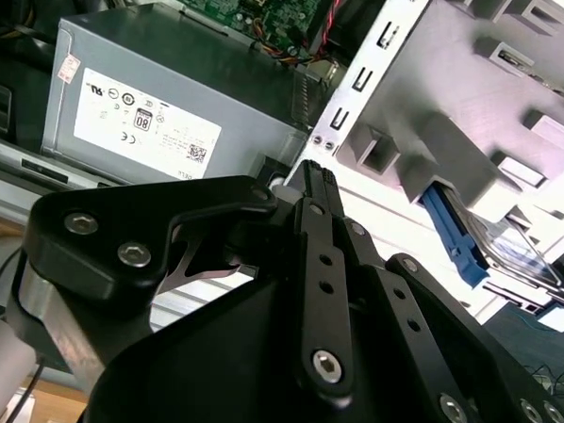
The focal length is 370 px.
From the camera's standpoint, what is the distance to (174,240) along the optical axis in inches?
3.63

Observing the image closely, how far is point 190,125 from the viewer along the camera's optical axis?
210mm

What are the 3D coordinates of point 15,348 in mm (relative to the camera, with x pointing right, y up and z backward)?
(-282, -145, -394)

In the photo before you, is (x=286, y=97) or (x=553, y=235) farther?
(x=553, y=235)

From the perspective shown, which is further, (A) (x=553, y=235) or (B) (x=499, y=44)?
(A) (x=553, y=235)

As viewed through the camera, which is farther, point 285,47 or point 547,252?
point 547,252

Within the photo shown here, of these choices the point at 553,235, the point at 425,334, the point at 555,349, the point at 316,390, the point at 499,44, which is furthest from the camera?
the point at 555,349

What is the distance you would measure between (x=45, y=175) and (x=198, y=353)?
20.6 cm

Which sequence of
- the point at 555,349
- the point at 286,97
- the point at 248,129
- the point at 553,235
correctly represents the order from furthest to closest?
the point at 555,349, the point at 553,235, the point at 286,97, the point at 248,129

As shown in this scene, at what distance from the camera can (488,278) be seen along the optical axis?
0.25m

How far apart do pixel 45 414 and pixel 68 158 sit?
94.7 centimetres

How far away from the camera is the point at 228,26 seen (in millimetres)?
310

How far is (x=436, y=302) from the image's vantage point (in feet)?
0.34

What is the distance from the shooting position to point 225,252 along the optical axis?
0.361 feet

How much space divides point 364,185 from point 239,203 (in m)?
0.31

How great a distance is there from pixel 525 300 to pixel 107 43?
32.3cm

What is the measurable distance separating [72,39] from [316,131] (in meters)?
0.13

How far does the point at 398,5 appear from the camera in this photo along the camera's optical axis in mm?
160

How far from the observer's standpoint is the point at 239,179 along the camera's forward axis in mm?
118

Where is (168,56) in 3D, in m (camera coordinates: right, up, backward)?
(-0.064, 0.087, -0.207)

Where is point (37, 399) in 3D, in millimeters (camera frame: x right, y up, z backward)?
(-560, -432, -855)

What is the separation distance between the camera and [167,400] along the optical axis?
0.06 m

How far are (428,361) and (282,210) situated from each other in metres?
0.06
